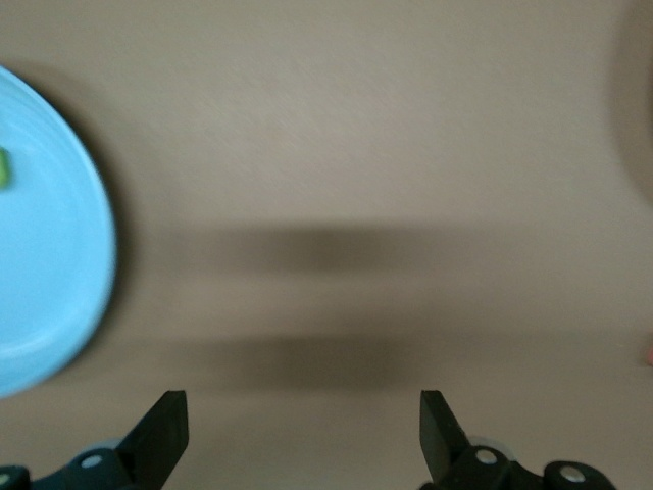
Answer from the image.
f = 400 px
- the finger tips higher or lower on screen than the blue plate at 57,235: lower
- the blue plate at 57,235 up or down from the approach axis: up
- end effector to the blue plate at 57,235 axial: 7 centimeters
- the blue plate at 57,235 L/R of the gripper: left
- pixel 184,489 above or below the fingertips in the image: below
